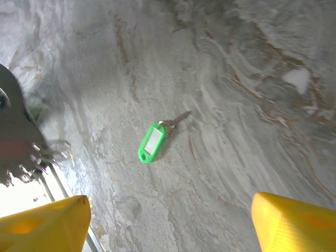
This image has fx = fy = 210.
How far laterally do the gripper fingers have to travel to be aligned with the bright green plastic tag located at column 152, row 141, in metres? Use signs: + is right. -0.019
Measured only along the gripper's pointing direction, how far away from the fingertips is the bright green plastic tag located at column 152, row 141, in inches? 5.2
